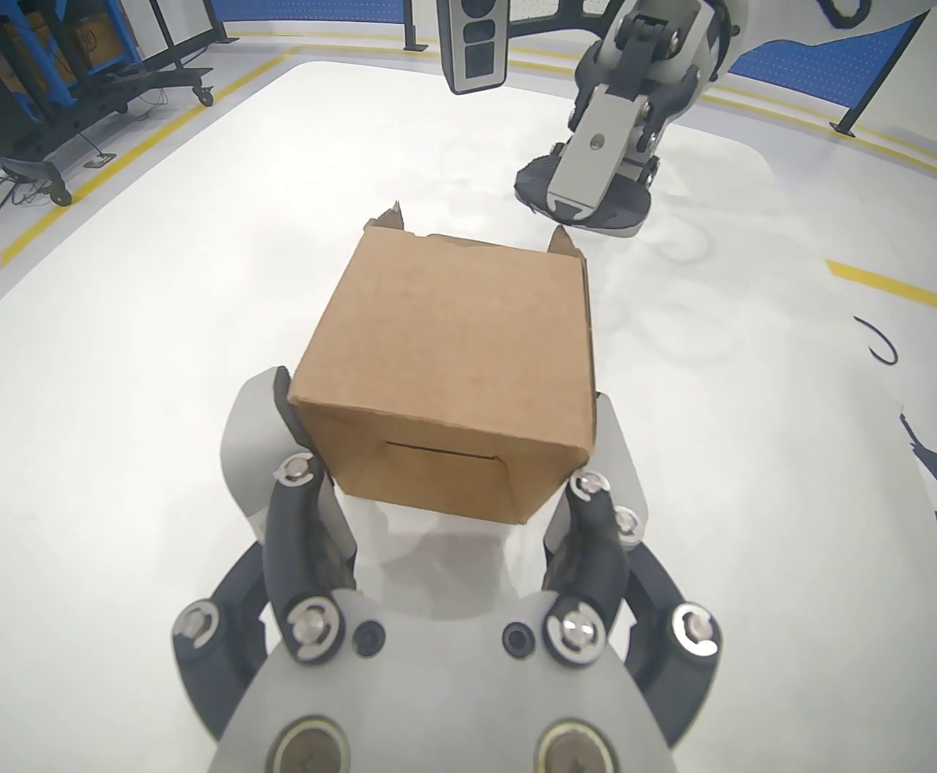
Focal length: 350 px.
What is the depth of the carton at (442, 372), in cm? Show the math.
Physical size ≈ 8.1 cm
Edges: (299, 363), (594, 382)
Apparent size = sqrt((594 - 299)^2 + (382 - 363)^2) = 296 px
Depth = focal length * physical size / apparent size = 350 * 8.1 / 296 = 9.6 cm
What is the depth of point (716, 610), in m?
0.137
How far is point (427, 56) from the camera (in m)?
2.231
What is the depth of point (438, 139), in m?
0.333
